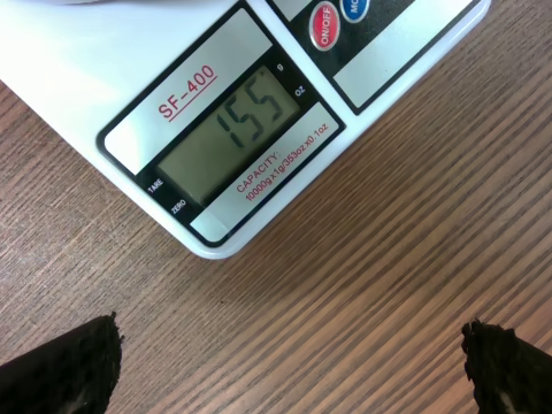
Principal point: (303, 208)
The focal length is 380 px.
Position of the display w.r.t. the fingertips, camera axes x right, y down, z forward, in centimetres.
(-2.4, -5.9, 3.5)
